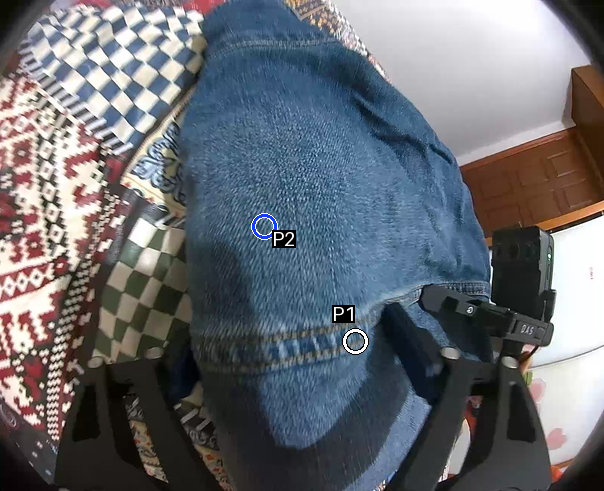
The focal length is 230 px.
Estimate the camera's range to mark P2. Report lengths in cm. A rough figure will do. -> ~8 cm
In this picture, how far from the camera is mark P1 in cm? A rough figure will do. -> ~8 cm
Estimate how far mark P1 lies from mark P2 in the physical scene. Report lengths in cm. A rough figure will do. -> ~5 cm
